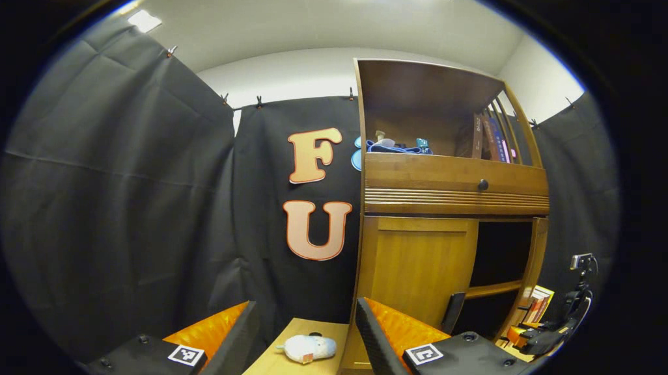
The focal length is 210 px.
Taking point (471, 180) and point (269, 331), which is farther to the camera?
point (269, 331)

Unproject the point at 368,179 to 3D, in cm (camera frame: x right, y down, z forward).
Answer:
(7.5, -2.0, 45.0)

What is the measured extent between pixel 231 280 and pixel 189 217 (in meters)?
0.408

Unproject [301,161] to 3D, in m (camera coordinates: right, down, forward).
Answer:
(-0.158, -0.149, 1.020)

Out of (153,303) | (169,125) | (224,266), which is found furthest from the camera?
(224,266)

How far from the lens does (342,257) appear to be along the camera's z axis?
89.6cm

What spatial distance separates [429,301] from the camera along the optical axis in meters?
0.379

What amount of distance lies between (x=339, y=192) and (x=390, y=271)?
0.575 meters

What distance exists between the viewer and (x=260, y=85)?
2.129 meters

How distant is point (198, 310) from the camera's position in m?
0.583

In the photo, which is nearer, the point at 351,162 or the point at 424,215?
the point at 424,215

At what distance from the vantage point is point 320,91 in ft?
3.982

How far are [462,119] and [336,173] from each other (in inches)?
27.57

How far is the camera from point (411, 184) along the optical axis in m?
0.432

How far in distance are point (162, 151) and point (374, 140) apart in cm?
83.1

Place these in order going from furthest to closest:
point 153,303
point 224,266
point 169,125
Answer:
point 224,266
point 169,125
point 153,303

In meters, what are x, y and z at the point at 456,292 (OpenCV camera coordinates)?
(0.302, 0.265, 0.373)

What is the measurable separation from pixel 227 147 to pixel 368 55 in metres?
2.285

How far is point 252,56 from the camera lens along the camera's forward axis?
7.603 ft

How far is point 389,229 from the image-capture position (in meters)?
0.423

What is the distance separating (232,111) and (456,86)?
4.020 feet

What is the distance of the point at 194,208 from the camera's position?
2.347ft

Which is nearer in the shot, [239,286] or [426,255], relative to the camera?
[426,255]
